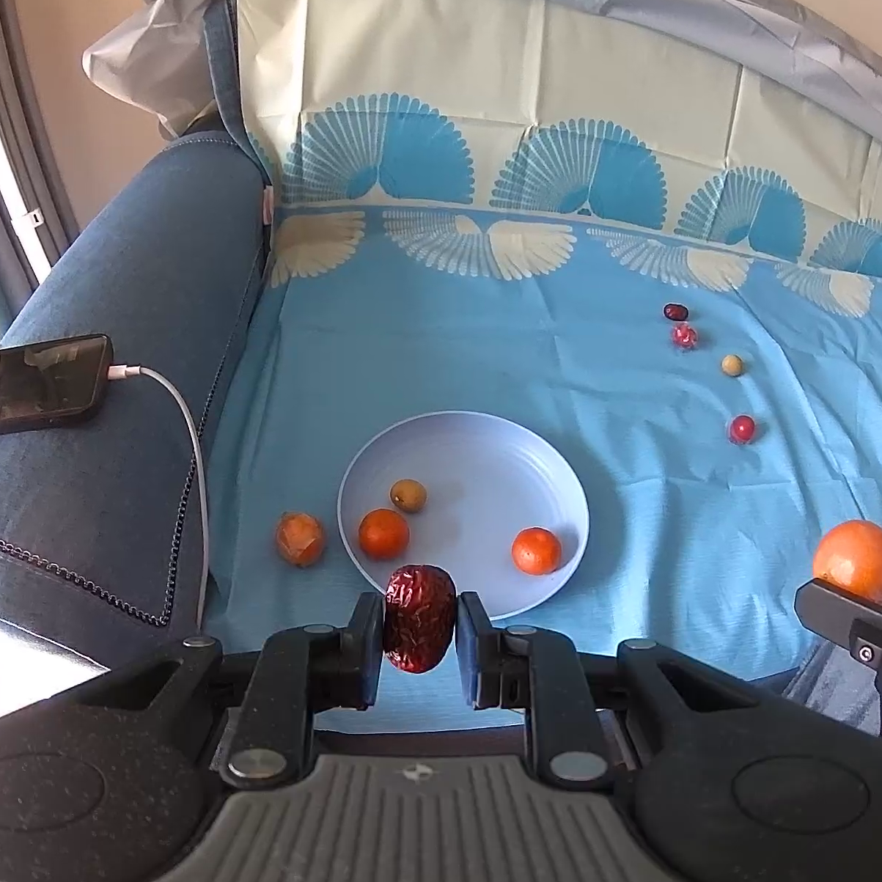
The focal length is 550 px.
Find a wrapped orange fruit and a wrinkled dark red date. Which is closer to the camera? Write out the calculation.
Wrapped orange fruit: pixel (300, 539), depth ~ 39.1 cm
Wrinkled dark red date: pixel (419, 617), depth ~ 13.8 cm
Comparison: 13.8 < 39.1
Closer: wrinkled dark red date
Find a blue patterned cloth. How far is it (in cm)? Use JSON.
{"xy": [584, 393], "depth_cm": 53.8}
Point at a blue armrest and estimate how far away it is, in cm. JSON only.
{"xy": [97, 427], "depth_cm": 30.7}
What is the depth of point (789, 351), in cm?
59.1
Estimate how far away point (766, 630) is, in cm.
37.6
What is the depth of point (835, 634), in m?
0.14
